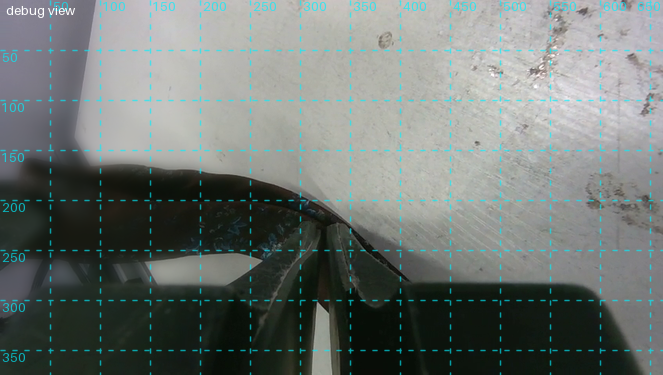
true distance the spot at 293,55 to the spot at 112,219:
0.114 meters
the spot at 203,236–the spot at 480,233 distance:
0.107 meters
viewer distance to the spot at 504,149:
0.114 meters
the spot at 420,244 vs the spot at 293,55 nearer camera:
the spot at 420,244
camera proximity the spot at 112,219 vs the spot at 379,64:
the spot at 112,219
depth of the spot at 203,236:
0.138 meters
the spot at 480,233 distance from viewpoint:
0.120 meters
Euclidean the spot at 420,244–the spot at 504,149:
0.047 meters
